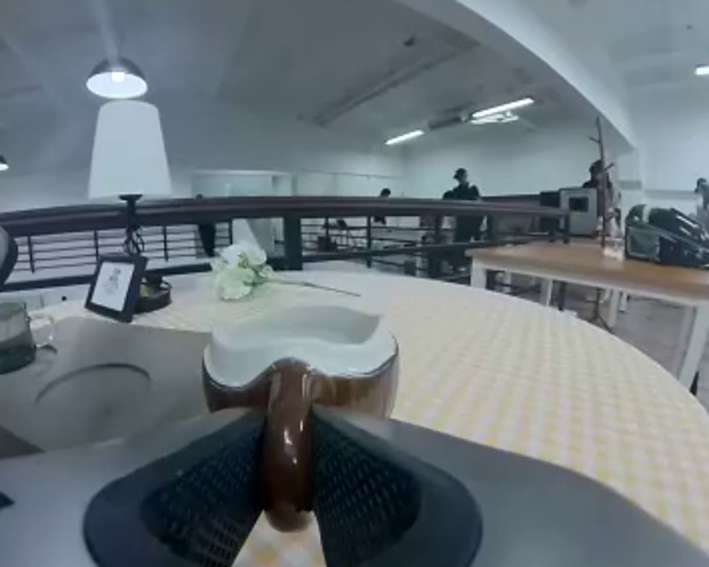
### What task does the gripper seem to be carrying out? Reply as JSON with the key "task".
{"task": "gripping a brown cup by its handle"}

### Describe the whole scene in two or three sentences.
A gripper in the foreground is at the brown handle of a cup with a white interior, over a round table with a yellow and white checked cloth. Also on or near the table are a white flower, a small framed picture, a clear glass cup and a lamp with a white shade. Behind a dark railing is a large white room with ceiling lights, a few people and a wooden-topped table to the right.

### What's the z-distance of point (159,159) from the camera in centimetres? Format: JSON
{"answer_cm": 42.0}

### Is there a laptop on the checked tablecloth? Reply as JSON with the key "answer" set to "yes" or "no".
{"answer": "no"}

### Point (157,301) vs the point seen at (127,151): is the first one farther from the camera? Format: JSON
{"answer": true}

